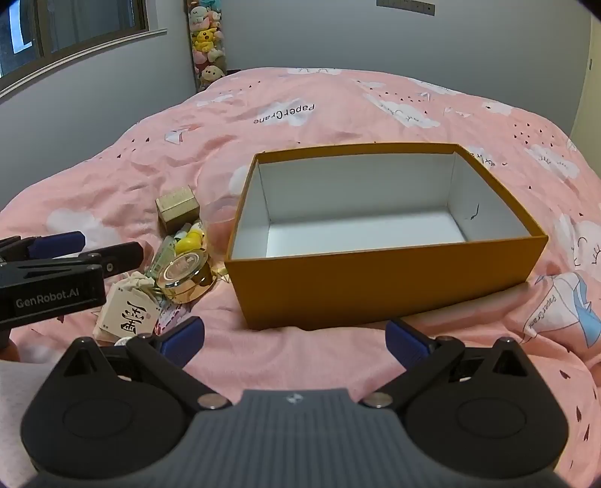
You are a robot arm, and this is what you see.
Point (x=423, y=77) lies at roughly 164.6 cm from the camera.
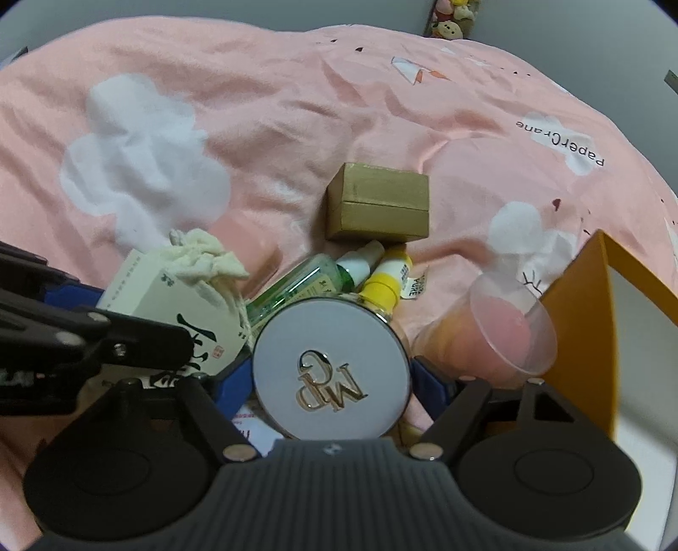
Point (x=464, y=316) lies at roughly 13.9 cm from the camera.
